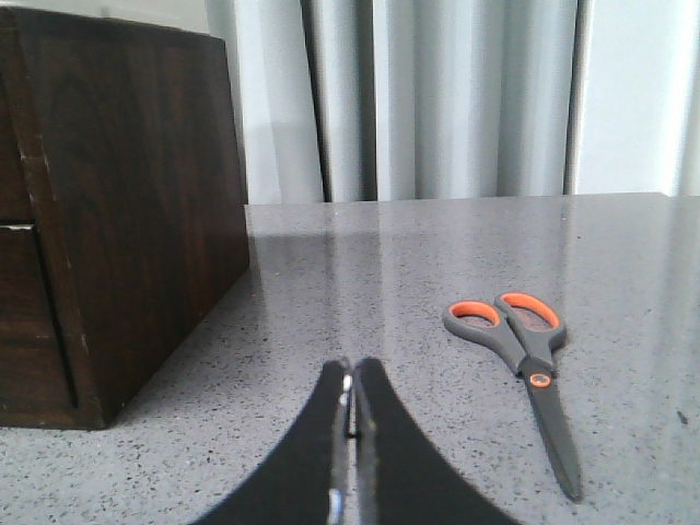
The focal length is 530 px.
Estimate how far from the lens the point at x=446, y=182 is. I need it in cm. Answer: roughly 75.5 cm
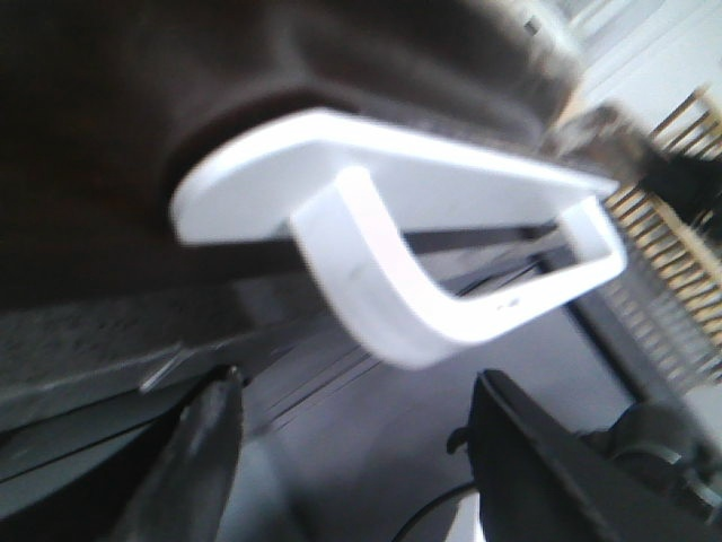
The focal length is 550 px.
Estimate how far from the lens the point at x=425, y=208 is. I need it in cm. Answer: roughly 11.8 cm
